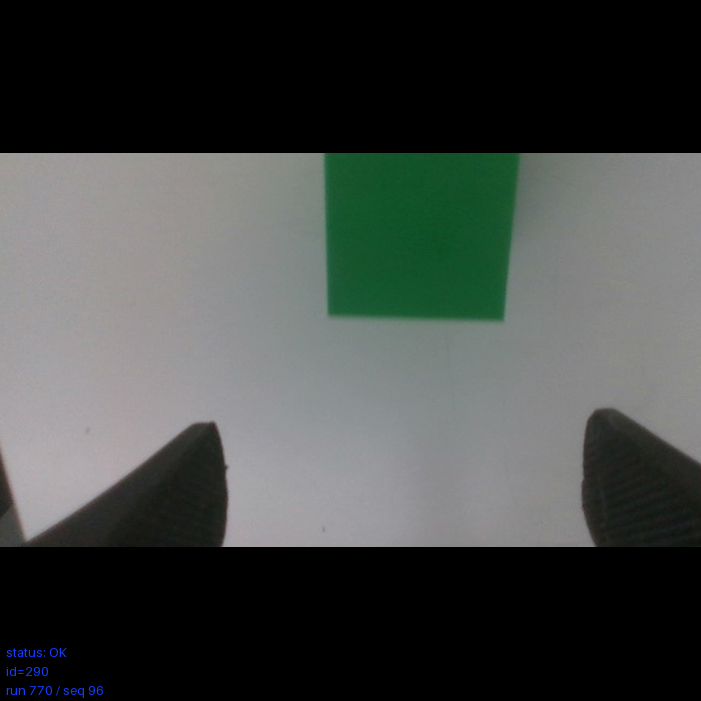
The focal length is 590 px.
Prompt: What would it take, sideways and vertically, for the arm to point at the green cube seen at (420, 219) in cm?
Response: Move 0.3 cm to the right and 3.8 cm up.

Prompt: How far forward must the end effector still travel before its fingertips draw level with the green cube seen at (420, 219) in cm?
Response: Roughly 4.7 cm ahead of the tips.

